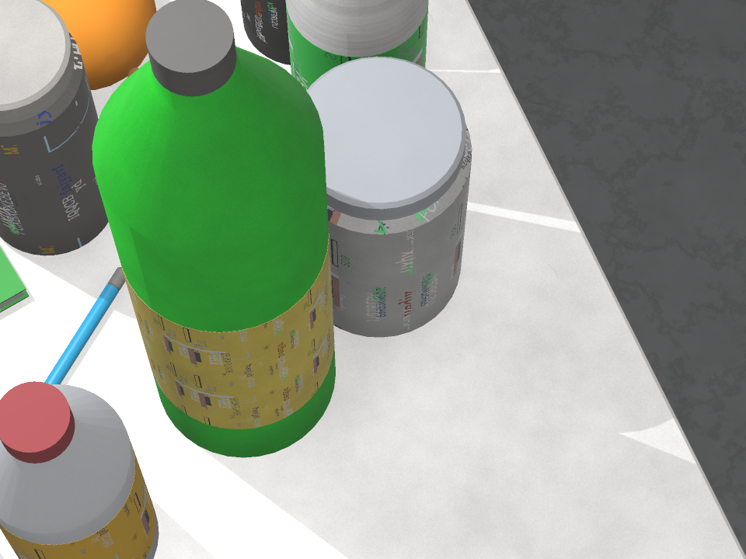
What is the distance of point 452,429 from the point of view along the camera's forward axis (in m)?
0.907

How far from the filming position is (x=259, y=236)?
691 mm

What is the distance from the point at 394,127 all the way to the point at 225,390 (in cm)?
13.7

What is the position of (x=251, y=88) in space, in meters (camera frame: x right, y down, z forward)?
(-0.043, -0.068, 0.665)

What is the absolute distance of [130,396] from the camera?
2.998 ft

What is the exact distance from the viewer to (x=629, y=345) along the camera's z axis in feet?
3.034

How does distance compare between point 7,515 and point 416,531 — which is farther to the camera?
point 416,531

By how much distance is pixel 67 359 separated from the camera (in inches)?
36.01

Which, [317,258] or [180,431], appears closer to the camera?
[317,258]

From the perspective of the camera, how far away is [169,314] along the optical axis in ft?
2.477

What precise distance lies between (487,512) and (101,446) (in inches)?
8.28

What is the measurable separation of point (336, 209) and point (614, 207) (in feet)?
3.957

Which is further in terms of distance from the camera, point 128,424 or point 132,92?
point 128,424

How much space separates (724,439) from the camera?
1.876 metres

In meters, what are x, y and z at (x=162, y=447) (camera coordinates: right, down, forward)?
(-0.102, 0.081, 0.903)

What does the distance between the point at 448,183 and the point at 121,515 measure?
0.656ft

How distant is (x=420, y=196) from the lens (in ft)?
2.629
